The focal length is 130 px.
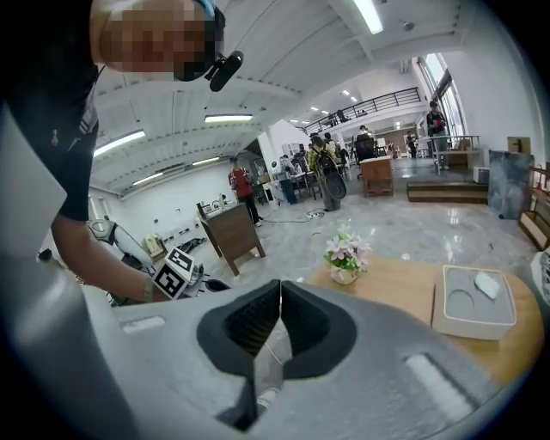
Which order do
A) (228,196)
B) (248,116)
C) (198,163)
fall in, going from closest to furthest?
(248,116)
(198,163)
(228,196)

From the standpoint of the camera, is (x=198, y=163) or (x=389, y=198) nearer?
(x=389, y=198)

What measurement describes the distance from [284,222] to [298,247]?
106.4 centimetres

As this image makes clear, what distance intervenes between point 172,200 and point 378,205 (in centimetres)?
661.1

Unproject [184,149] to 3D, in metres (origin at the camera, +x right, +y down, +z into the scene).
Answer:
(-3.115, -2.240, 3.575)

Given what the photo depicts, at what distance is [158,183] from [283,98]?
212.47 inches

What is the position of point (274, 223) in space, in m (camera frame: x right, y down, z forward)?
(-0.040, 0.163, 2.730)

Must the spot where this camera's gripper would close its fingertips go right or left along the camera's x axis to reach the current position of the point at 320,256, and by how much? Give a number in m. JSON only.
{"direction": "right", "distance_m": 0.486}

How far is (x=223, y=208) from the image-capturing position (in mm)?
1430

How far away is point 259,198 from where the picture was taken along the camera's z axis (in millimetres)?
5235

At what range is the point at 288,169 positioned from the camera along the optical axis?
137.74 inches

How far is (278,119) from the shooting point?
134.28 inches

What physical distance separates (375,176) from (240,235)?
265.9 centimetres

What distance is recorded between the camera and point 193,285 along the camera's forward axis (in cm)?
23.3

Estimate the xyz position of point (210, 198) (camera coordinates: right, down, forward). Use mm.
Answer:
(-2806, -774, 5196)

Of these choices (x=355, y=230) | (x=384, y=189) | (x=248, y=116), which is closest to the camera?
(x=355, y=230)

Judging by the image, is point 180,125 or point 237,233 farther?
point 180,125

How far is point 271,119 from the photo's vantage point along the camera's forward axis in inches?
139.49

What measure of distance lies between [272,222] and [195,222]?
4018 millimetres

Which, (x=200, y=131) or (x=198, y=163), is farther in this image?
(x=198, y=163)

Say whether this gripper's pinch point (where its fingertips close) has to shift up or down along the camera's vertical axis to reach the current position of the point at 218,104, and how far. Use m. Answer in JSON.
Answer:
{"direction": "up", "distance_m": 2.489}

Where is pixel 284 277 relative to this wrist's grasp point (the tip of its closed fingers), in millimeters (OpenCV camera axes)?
(83, 562, 1127)

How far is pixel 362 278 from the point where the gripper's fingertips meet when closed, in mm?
532

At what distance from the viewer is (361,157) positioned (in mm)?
2871

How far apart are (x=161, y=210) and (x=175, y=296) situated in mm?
6163

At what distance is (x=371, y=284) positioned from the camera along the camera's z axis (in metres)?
0.400

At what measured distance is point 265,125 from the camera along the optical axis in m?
3.780
